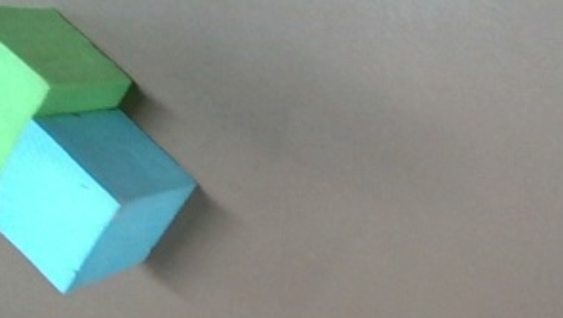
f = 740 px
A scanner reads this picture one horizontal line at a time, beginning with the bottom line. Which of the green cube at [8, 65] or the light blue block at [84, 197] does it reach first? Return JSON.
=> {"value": "the light blue block"}
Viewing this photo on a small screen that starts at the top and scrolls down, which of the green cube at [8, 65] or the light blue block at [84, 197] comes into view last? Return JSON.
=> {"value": "the light blue block"}
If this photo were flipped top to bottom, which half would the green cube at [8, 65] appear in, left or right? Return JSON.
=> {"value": "left"}
